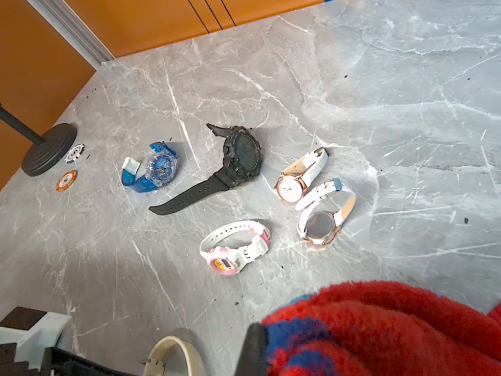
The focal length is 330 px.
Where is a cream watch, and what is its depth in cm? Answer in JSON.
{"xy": [300, 172], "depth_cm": 35.7}
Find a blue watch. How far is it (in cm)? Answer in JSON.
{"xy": [163, 160], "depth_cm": 43.1}
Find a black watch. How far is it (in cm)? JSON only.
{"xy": [242, 148], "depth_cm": 36.4}
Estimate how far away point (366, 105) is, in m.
0.383
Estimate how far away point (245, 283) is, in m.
0.312
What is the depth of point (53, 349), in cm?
22.5
